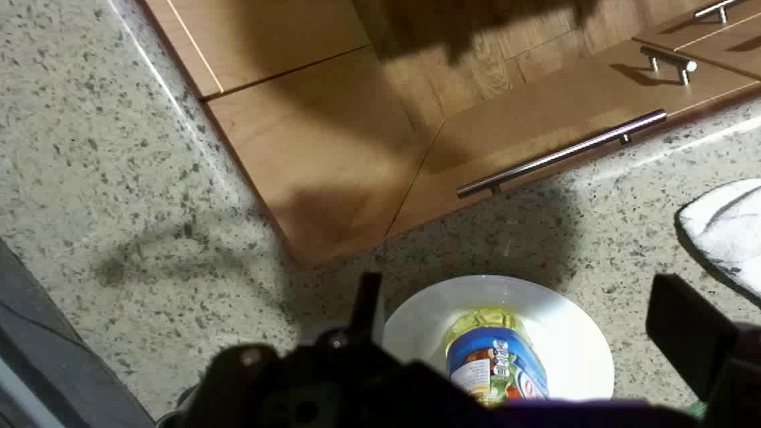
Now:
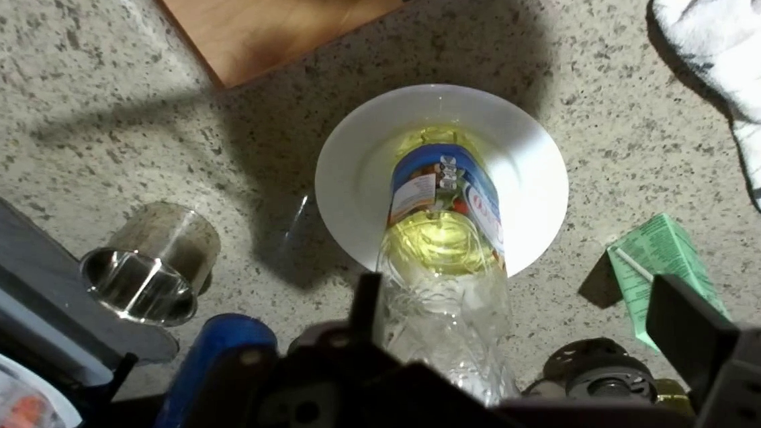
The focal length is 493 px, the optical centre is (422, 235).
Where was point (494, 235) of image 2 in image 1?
hidden
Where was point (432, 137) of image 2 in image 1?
[485, 319]
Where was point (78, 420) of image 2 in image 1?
out of view
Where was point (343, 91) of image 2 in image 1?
[406, 276]
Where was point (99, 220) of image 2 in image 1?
[175, 376]
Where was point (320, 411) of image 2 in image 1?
on the gripper
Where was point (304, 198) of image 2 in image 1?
hidden
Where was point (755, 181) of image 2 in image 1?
out of view
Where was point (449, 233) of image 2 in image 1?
hidden
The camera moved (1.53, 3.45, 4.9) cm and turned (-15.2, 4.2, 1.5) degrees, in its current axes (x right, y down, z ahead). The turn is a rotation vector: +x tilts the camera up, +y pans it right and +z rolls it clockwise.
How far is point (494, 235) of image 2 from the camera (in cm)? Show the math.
Same point in image 1: hidden, so can't triangulate
Depth by eye ≈ 35.6 cm
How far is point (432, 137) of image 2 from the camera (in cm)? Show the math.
Same point in image 1: (485, 319)
Lens distortion: small
With the camera's turn undone = (485, 319) rotated by (15.2, -4.2, -1.5) degrees = (448, 186)
Shift in y = 186 - 137 = 49 px
Pixels from centre = 186 - 235 = -49 px
Depth = (focal length * move down - pixels from centre * move ahead) / shift = (493 * 3.45 - (-49) * 4.9) / 49 = (1700.85 - (-240.1)) / 49 = 1940.95 / 49 = 39.6 cm
